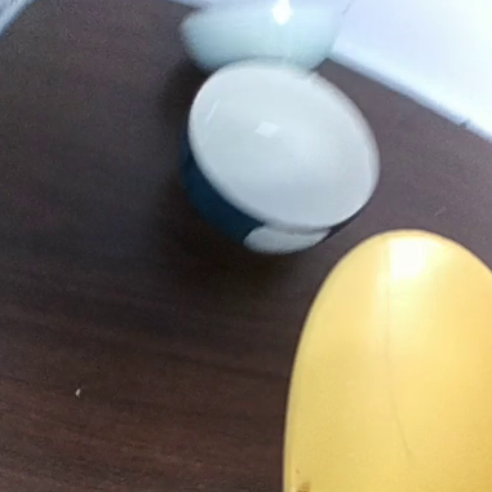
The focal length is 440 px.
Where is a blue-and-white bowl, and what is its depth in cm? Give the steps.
Position in the image: (280, 167)
Opposite edges: (193, 102), (358, 211)
Size in the image = sqrt((358 - 193)^2 + (211 - 102)^2) = 198 px
Real size ≈ 9.8 cm
Distance from the camera = focal length * real size / size in the image = 440 * 9.8 / 198 = 21.8 cm
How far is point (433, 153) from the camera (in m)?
0.36
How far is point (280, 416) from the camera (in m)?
0.23
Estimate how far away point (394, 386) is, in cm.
11.2
